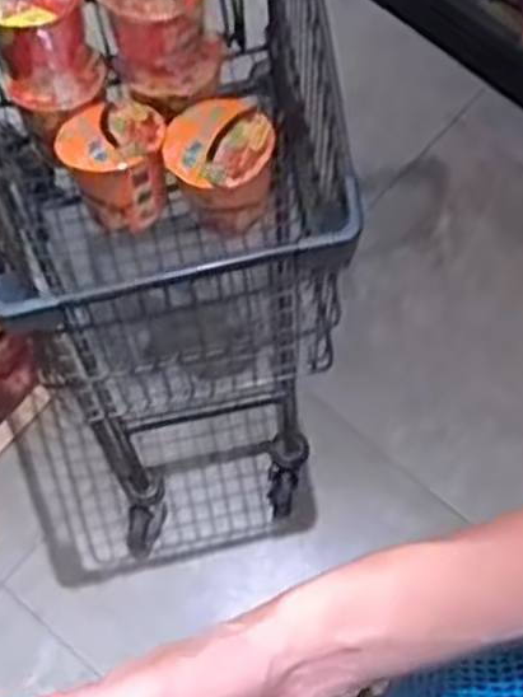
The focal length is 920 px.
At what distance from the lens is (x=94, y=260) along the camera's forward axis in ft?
4.032

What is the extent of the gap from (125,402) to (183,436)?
0.199 m

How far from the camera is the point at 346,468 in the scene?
59.18 inches

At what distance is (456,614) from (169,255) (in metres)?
0.870

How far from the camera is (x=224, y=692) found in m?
0.361

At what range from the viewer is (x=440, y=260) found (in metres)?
1.649

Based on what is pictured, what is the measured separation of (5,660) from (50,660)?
0.228 feet

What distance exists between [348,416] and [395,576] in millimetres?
1141

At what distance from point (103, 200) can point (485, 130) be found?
0.841 meters

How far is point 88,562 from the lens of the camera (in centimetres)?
144.9

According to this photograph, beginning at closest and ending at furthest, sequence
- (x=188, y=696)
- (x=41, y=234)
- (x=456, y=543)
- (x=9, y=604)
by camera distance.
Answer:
(x=188, y=696) < (x=456, y=543) < (x=41, y=234) < (x=9, y=604)

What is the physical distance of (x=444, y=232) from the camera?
5.478 ft

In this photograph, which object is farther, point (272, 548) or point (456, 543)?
point (272, 548)

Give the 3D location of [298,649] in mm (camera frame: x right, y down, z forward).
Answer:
(16, 129, 381)

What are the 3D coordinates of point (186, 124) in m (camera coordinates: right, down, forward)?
(-0.089, -0.256, 1.161)

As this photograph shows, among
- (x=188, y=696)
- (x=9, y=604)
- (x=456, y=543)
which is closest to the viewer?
(x=188, y=696)

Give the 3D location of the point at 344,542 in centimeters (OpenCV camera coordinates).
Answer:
(13.5, 31.5, 146.6)

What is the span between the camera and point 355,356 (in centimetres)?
156.4

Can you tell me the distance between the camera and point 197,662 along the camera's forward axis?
1.184 feet

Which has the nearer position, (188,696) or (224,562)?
(188,696)

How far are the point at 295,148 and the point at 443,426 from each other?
540 millimetres

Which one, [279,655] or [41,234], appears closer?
[279,655]

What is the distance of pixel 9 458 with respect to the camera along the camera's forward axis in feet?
5.006
